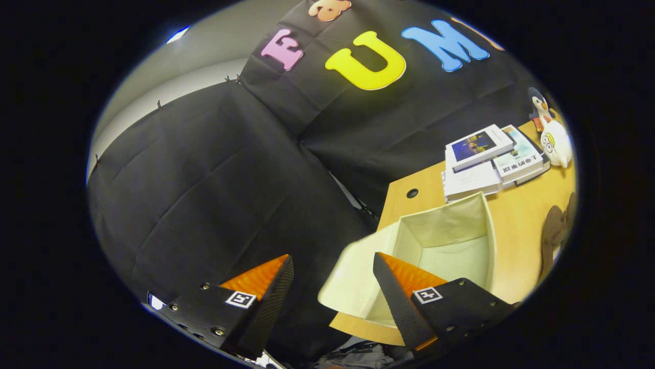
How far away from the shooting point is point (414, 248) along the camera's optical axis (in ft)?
1.092

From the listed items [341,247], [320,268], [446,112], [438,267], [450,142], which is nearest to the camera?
[438,267]

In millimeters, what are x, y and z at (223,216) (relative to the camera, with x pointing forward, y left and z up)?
(526, 408, -107)

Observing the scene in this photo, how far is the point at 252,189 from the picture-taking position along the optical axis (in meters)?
0.646

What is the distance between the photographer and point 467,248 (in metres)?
0.275

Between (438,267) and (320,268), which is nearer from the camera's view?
(438,267)

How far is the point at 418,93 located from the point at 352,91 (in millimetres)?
292

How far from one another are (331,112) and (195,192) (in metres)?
0.730

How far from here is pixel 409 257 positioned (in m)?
0.308

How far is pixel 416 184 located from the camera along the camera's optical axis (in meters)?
0.644

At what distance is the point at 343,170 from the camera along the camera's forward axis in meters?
0.963

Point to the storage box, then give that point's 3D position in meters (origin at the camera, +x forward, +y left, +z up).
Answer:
(440, 241), at (0.331, -0.261, -0.139)

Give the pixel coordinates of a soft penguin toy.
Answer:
[552, 136]

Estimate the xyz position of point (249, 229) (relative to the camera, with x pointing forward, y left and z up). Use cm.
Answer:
(58.0, 32.3, -17.3)

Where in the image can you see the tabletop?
(517,225)

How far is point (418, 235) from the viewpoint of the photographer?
0.339 m

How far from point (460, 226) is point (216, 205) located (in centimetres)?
74.7

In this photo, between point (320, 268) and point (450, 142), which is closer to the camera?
point (450, 142)

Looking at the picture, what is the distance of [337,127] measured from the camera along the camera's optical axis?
31.44 inches

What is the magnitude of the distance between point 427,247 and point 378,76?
29.42 inches
